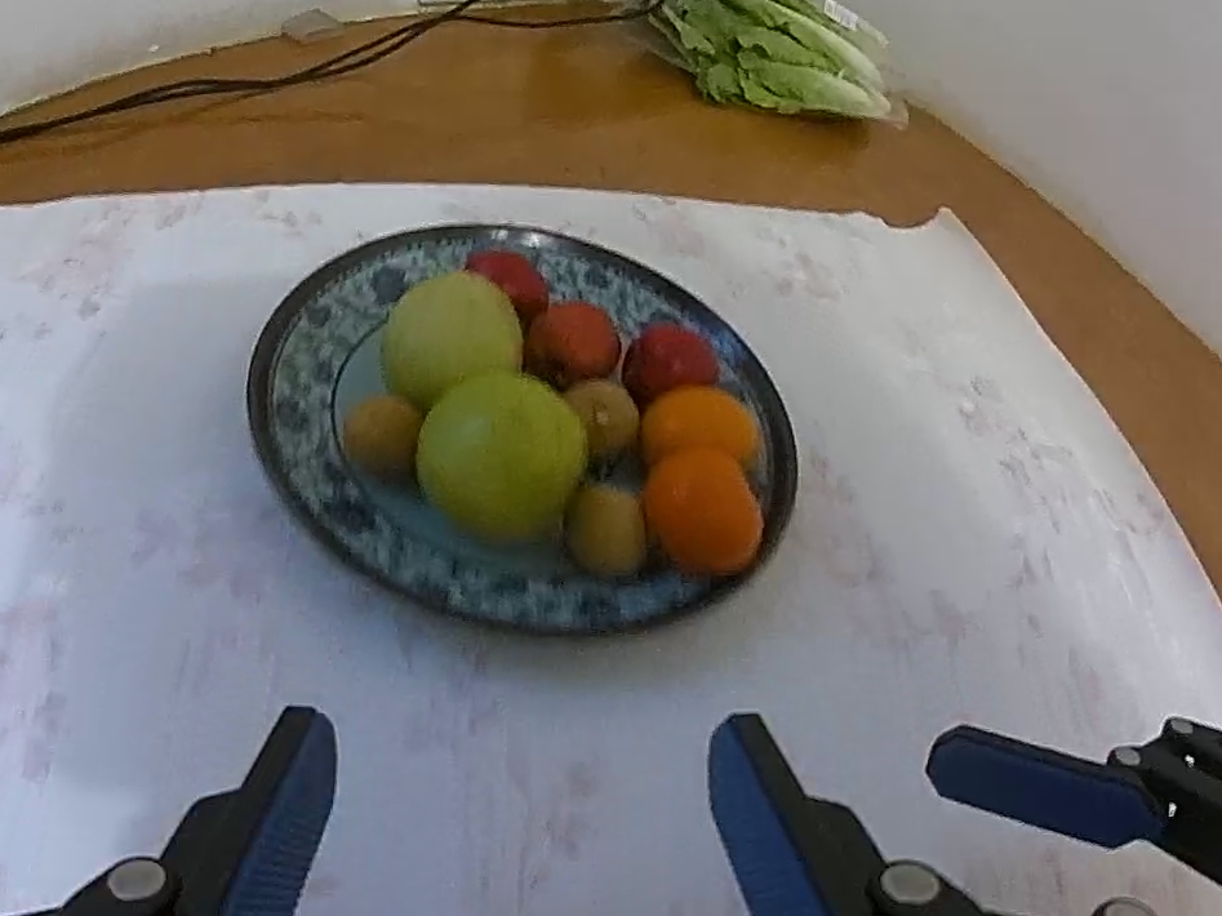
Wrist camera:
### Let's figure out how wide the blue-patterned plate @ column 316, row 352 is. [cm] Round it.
~17 cm

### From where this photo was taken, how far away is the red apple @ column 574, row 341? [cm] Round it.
~24 cm

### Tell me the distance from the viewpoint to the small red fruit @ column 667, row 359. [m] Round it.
~0.25 m

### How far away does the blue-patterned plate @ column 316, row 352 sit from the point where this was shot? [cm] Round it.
~25 cm

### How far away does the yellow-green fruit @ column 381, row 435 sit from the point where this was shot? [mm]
~215 mm

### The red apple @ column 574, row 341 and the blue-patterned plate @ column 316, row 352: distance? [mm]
~83 mm

